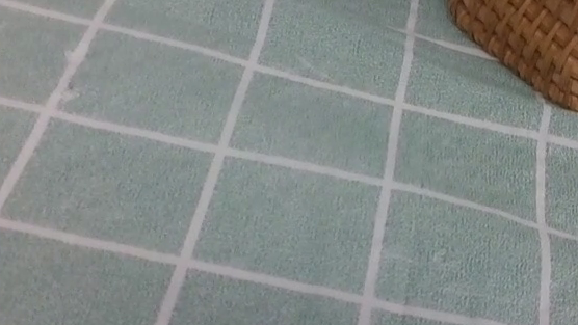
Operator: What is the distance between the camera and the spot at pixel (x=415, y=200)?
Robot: 0.266 metres
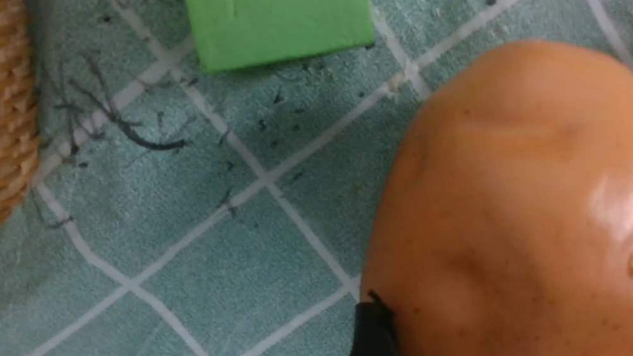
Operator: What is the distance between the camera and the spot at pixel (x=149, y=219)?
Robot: 0.153 metres
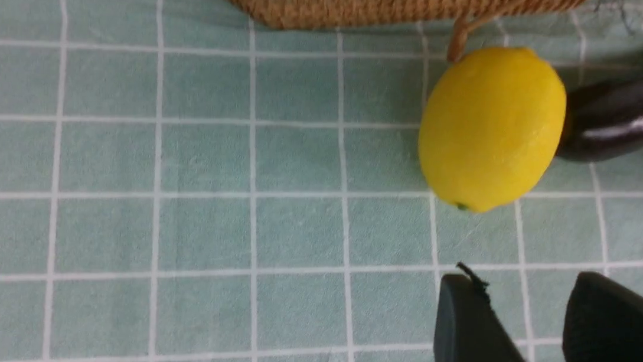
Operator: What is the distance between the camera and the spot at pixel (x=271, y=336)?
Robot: 0.260 metres
